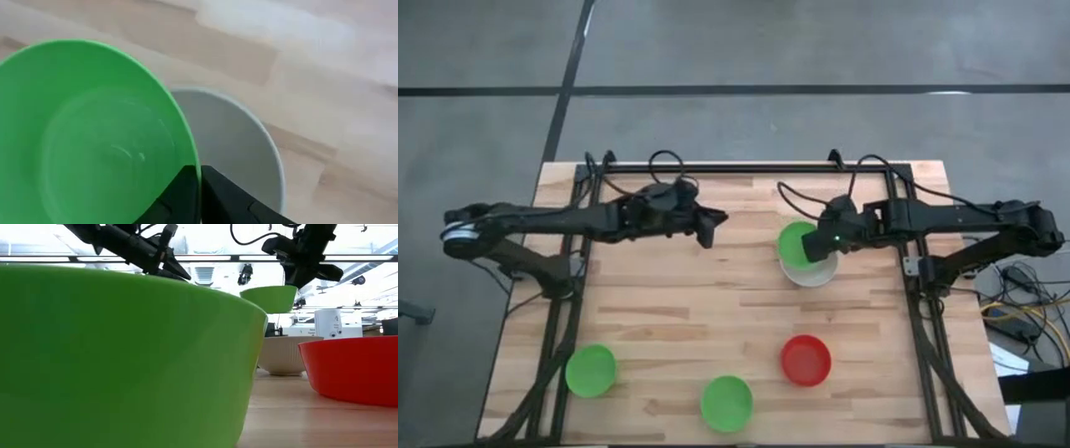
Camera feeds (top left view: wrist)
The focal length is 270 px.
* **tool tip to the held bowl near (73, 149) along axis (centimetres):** 4
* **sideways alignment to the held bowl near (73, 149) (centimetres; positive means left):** +7
